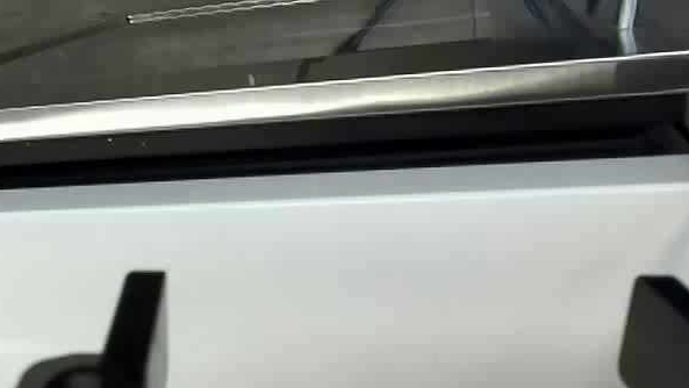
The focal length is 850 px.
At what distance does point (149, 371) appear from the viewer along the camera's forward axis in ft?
0.412

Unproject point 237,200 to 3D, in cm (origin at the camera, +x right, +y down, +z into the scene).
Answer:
(-5.0, 0.3, 39.6)

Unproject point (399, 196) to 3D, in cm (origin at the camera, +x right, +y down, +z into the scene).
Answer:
(2.3, 0.1, 38.1)

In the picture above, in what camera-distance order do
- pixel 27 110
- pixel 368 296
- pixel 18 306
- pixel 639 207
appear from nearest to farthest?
pixel 639 207 < pixel 368 296 < pixel 18 306 < pixel 27 110

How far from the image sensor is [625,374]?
0.547 feet

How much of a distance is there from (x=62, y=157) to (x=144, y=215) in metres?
0.094

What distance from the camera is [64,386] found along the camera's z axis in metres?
0.110

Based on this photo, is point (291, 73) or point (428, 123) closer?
point (428, 123)

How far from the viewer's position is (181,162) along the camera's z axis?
456 millimetres

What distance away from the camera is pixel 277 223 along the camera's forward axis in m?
0.391

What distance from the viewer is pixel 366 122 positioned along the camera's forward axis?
43.0 centimetres

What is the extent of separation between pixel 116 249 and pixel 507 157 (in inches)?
7.67

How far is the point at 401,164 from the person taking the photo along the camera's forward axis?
0.433 meters

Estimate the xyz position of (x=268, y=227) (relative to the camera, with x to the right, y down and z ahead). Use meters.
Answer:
(-0.035, 0.015, 0.392)

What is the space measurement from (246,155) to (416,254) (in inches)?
4.51

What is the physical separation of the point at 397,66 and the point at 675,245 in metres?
0.158

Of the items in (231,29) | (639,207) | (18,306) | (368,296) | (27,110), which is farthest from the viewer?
(231,29)

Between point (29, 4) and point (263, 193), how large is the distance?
1.048 m

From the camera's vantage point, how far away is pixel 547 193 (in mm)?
369

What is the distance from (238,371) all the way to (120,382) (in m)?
0.311

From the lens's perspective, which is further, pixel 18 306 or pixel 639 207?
pixel 18 306

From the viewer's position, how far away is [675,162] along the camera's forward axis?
0.381 m

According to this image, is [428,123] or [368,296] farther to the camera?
[428,123]
